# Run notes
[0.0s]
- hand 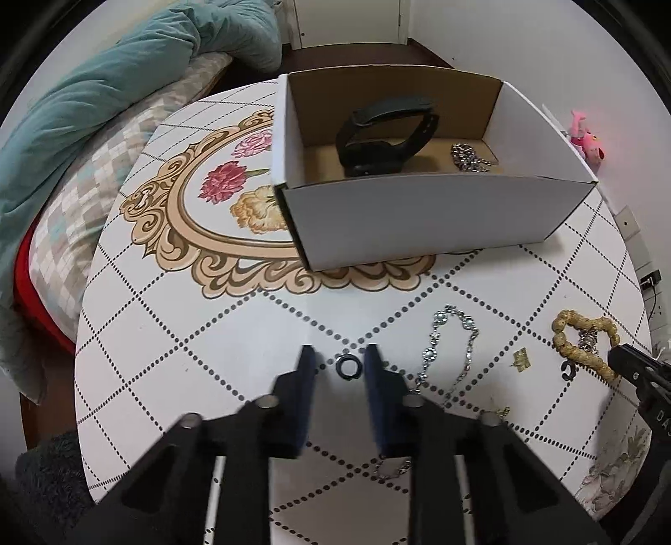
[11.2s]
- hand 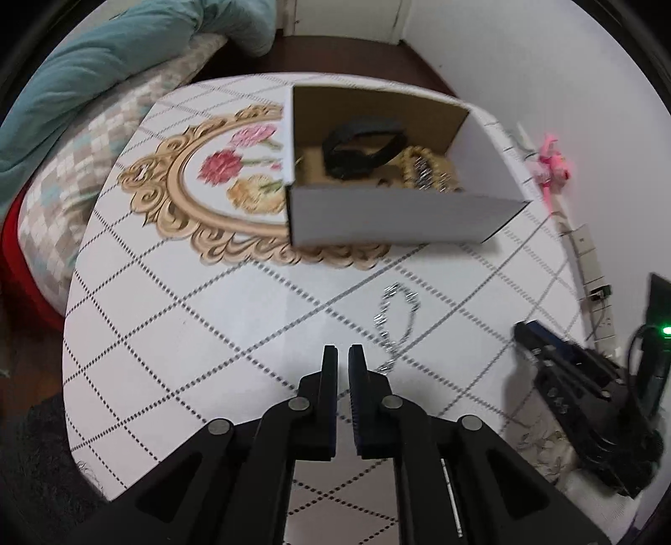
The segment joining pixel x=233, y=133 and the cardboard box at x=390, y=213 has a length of 20.0 cm.
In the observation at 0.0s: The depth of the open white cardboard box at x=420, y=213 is 11.0 cm.
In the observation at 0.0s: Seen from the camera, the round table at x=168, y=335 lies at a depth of 14.1 cm.
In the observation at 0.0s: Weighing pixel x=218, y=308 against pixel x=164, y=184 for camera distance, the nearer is pixel x=218, y=308.
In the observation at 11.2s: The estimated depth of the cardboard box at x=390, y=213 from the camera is 16.0 cm.
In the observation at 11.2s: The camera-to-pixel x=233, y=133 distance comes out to 22.7 cm.
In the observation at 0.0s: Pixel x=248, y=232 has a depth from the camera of 16.4 cm.
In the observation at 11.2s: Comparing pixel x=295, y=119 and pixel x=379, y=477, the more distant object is pixel x=295, y=119.
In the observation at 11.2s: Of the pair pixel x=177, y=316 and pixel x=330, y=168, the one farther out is pixel x=330, y=168.
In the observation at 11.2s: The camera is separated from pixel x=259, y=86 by 26.4 cm.
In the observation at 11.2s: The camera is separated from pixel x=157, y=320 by 15.8 cm.
